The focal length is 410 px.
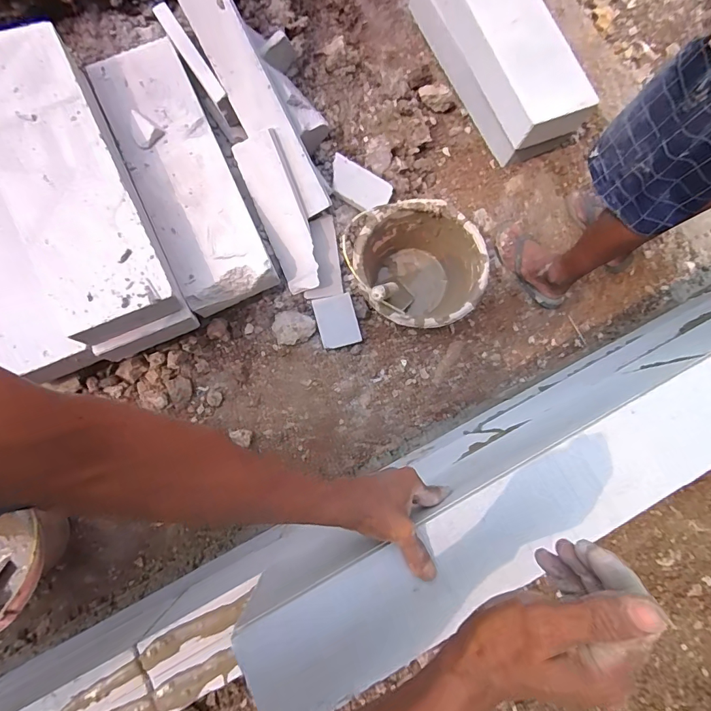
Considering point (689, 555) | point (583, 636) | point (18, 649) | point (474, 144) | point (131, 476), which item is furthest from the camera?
point (474, 144)

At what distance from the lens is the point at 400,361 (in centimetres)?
104.4

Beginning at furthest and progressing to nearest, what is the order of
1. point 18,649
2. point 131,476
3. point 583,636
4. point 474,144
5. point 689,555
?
point 474,144 > point 689,555 > point 18,649 > point 131,476 > point 583,636

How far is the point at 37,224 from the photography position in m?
0.74

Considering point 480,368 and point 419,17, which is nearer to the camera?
point 480,368

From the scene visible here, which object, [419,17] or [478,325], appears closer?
[478,325]

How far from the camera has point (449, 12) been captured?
1.14m

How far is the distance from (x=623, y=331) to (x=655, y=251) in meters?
0.25

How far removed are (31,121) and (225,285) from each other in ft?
1.43

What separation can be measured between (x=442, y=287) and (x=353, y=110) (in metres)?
0.52

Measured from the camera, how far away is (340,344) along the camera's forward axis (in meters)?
1.02

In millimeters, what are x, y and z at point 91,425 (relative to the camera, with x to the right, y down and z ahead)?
(-148, 40, 233)

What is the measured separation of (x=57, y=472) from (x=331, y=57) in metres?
1.19

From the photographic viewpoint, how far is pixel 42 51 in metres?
0.76

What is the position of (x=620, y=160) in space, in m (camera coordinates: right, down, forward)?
(0.454, -0.334, 0.708)

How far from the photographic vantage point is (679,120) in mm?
602

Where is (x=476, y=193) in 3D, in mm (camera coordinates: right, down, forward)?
(325, -436, 1115)

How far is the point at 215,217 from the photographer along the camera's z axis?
87.6 cm

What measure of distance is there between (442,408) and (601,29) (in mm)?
1205

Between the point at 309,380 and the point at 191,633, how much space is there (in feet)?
1.89

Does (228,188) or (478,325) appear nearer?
(228,188)

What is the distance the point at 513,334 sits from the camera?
1.06m

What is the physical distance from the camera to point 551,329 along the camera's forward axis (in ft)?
3.47
